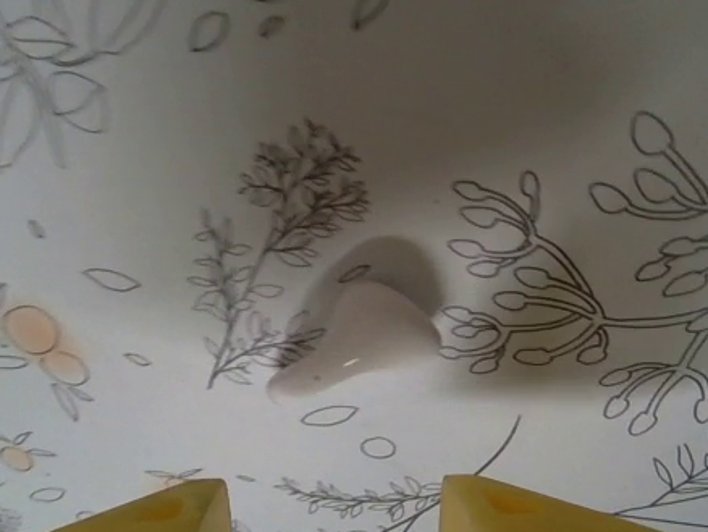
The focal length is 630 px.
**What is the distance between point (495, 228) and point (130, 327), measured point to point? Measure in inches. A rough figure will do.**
approximately 3in

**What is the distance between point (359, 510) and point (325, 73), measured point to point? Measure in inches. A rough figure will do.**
approximately 3in

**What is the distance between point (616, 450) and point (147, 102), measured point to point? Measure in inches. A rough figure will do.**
approximately 4in

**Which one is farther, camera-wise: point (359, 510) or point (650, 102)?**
point (359, 510)

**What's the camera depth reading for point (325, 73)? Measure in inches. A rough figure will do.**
approximately 3in

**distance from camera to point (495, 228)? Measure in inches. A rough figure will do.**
approximately 4in

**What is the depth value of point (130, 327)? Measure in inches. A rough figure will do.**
approximately 4in

